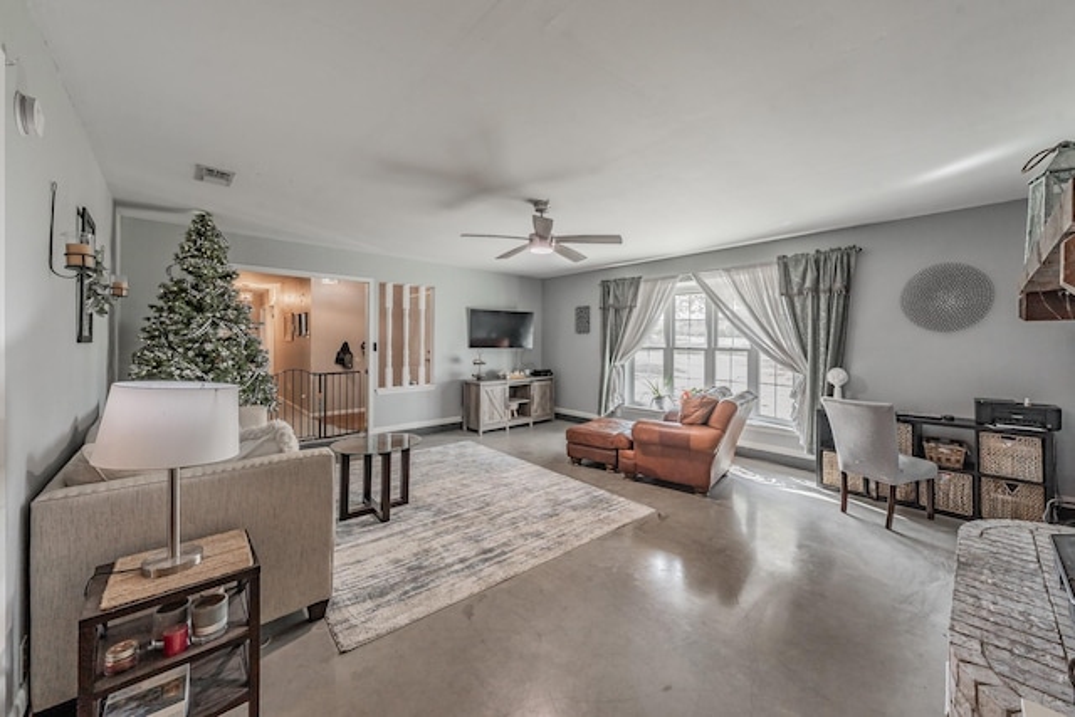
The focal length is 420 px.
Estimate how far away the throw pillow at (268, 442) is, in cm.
218.4
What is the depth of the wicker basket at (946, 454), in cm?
333.8
